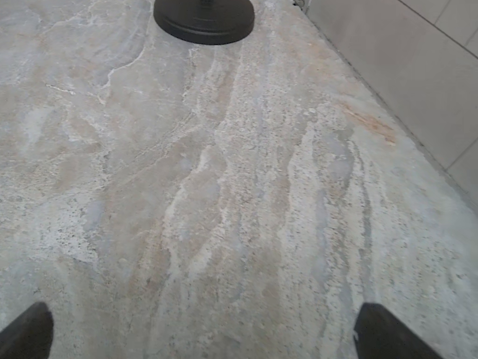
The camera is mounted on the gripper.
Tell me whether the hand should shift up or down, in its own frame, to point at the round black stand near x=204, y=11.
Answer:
up
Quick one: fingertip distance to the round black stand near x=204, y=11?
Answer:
12.1 in
